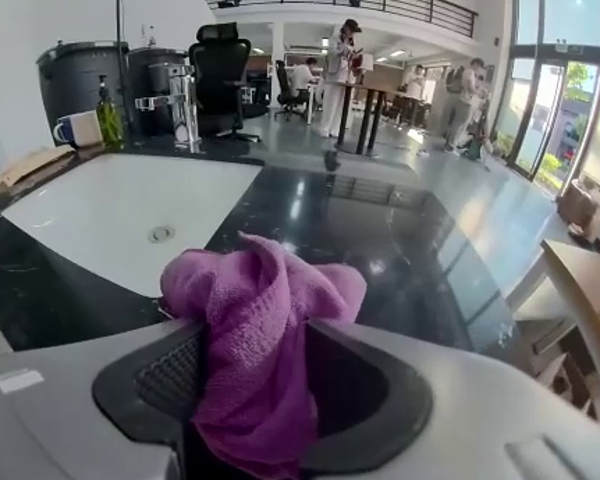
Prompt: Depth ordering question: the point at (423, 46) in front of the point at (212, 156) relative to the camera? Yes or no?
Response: No

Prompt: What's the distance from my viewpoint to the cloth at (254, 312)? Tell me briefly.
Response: Around 99 millimetres.

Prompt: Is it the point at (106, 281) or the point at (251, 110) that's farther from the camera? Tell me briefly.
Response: That would be the point at (251, 110).

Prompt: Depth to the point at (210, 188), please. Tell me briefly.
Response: It's 291 millimetres away.

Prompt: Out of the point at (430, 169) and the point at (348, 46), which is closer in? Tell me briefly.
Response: It looks like the point at (348, 46) is nearer.

